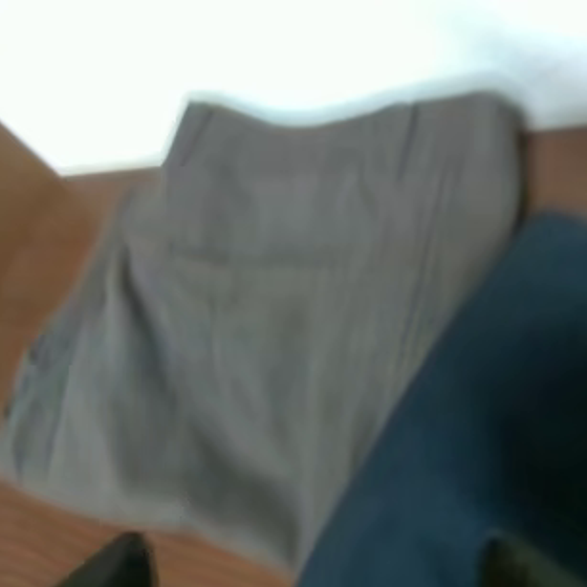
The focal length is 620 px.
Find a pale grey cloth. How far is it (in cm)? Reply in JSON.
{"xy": [222, 362], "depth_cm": 34.2}
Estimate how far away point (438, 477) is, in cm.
24.9
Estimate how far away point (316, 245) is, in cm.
34.0
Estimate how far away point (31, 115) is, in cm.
50.6
